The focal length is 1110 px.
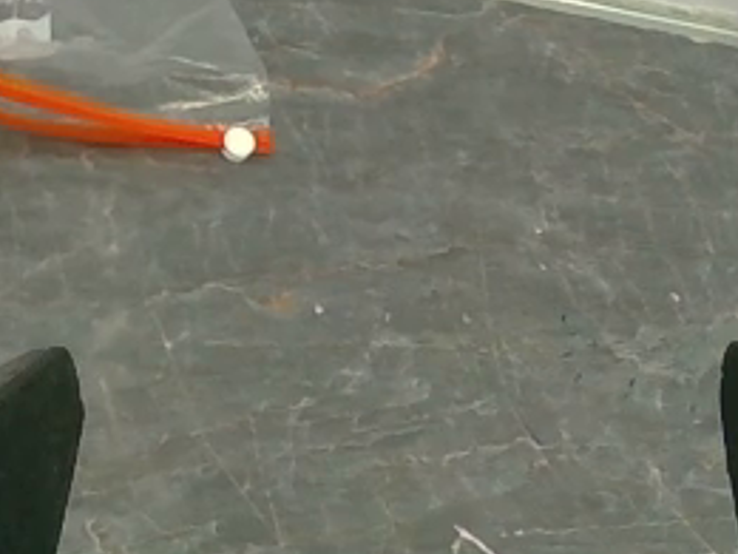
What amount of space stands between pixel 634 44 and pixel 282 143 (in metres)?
0.257

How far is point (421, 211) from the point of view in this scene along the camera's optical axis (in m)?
0.579

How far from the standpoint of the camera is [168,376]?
491mm

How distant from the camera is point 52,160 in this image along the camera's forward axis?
1.812 ft

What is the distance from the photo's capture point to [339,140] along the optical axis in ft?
1.965

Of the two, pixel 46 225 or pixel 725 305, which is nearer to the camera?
pixel 46 225

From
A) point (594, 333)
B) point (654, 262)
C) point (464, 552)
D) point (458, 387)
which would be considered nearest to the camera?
point (464, 552)

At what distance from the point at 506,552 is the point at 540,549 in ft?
0.051

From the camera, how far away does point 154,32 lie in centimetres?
62.0

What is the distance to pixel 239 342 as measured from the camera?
0.509 m

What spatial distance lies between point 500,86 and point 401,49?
0.063 metres

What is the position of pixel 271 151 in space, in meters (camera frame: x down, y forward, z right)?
(-0.066, 0.583, -0.051)

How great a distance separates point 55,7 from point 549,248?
0.304m

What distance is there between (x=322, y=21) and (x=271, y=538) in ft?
1.070

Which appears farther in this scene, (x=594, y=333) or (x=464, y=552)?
(x=594, y=333)

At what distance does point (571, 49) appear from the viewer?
0.686 metres

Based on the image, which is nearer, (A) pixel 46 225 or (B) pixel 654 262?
(A) pixel 46 225

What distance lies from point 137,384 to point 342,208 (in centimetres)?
14.5

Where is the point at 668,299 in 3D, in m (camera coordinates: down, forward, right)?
(0.012, 0.574, 0.156)

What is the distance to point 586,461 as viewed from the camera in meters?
0.506

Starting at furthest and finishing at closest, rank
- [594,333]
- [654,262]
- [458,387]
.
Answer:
[654,262]
[594,333]
[458,387]

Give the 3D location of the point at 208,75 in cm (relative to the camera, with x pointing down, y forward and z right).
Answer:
(-11.1, 60.6, -8.7)

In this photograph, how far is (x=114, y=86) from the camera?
588 mm
